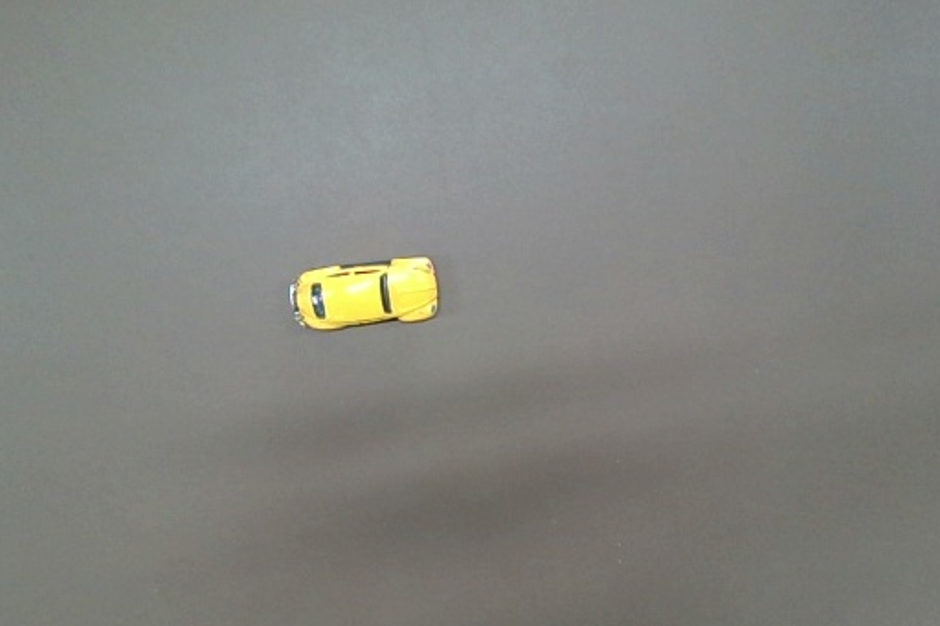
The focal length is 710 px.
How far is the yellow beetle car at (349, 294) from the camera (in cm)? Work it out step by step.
Physical size ≈ 11.1 cm
Edge pixels: (290, 301), (436, 286)
Apparent size = √((436 − 290)² + (301 − 286)²) = 147 px
Distance from the camera = focal length × physical size ÷ apparent size = 710 × 11.1 ÷ 147 = 53.6 cm
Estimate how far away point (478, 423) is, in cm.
57.7
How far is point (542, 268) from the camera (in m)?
0.553
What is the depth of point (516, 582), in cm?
60.9
